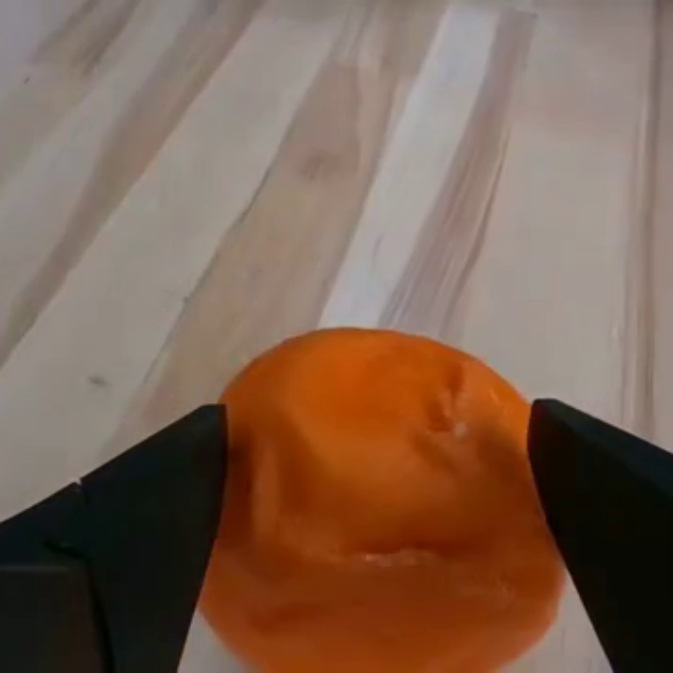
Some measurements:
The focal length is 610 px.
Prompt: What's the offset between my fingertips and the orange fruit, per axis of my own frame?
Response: Left by 0.2 centimetres, down by 1.4 centimetres, back by 1.7 centimetres

